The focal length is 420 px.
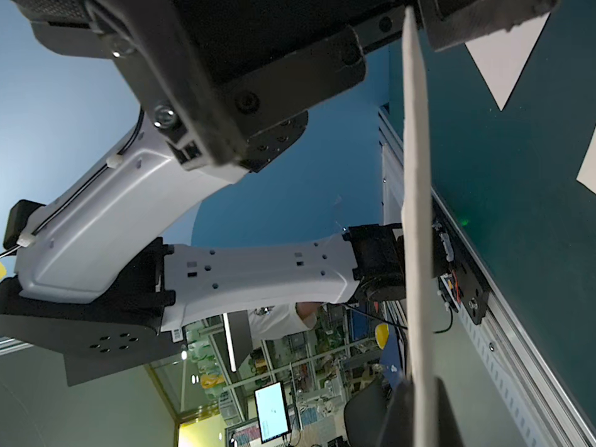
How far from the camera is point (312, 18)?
0.441ft

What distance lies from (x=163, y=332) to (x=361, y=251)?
0.722ft

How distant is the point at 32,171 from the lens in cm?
78.1

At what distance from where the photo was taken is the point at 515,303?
1.326 ft

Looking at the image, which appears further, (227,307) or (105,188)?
(227,307)

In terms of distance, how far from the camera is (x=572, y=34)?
239 mm

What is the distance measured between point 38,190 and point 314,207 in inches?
17.50

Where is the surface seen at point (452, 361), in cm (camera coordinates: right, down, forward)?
(24.1, 19.8, 63.8)

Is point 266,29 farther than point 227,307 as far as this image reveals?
No

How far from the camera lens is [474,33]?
0.400ft

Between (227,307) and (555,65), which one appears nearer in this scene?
(555,65)

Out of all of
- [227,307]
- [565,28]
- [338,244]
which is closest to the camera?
[565,28]

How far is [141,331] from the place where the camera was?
45.5 cm

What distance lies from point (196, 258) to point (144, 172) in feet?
0.545

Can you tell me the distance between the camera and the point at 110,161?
1.121 feet

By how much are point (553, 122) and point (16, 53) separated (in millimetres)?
690

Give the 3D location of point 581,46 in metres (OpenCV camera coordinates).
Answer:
(0.185, -0.109, 0.233)

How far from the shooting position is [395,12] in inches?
5.48

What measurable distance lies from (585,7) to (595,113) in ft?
0.211

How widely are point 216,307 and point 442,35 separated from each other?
1.274ft

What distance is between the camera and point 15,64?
673mm

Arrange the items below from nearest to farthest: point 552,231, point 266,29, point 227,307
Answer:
point 266,29 → point 552,231 → point 227,307

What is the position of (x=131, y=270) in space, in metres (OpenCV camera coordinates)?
(-0.144, 0.036, 0.455)
